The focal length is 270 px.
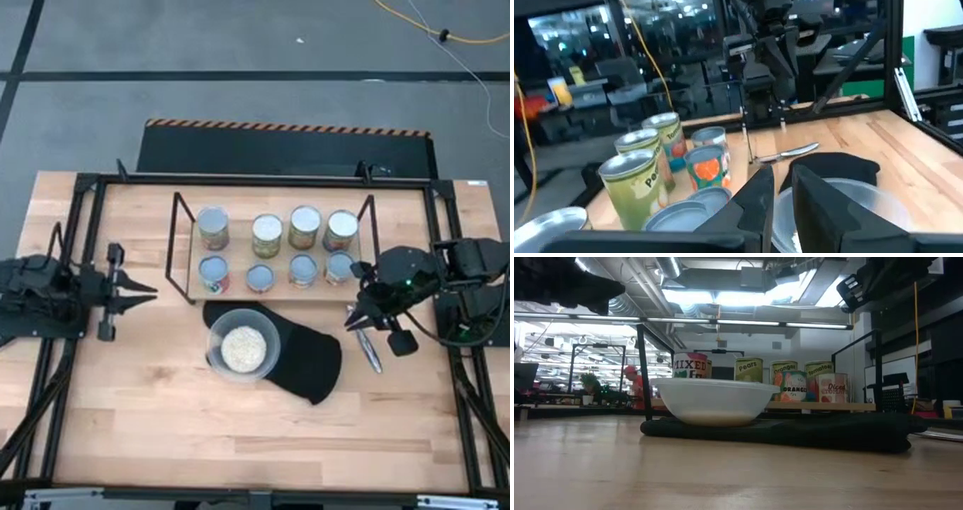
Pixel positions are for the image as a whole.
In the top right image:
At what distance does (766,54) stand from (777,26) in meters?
0.05

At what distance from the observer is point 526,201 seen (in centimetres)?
269.3

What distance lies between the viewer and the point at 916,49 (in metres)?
3.21

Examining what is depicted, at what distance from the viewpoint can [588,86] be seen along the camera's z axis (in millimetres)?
2094

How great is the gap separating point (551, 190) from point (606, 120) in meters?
1.20

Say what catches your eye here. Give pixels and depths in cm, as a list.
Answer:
- cans (635, 183): 33.0 cm

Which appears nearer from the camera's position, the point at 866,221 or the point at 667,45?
the point at 866,221

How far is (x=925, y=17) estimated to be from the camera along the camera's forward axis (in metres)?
3.09

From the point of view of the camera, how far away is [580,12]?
323.5cm

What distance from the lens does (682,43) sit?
11.201ft

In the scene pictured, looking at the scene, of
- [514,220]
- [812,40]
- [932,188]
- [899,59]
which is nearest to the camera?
[932,188]

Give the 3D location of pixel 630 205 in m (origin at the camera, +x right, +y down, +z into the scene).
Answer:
(-0.130, 0.097, 0.337)

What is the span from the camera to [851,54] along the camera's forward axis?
3.659ft

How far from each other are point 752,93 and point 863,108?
1.051ft

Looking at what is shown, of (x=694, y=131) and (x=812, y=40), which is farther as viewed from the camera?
(x=694, y=131)

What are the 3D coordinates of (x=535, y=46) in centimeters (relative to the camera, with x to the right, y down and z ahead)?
(-237.9, -94.6, 331.9)

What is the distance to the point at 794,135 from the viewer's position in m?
0.69

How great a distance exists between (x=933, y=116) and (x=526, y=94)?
8.993 feet
